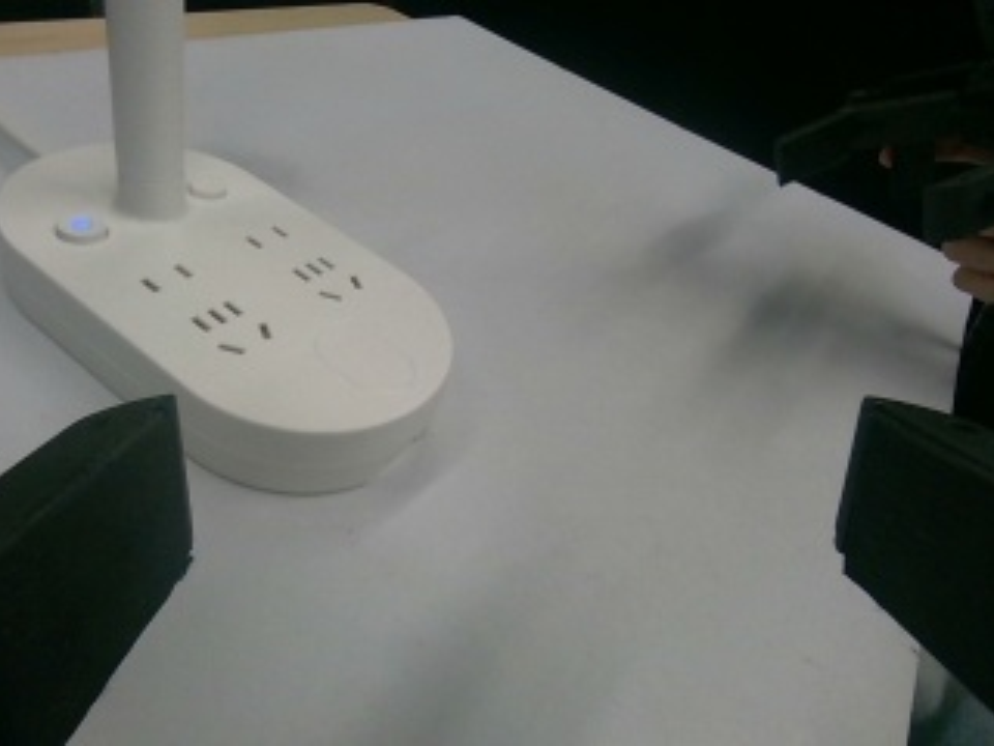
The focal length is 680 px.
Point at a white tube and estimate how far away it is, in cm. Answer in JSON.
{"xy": [141, 94], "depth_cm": 21.0}
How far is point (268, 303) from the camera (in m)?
0.22
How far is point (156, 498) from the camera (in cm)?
7.8
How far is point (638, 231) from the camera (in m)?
0.41
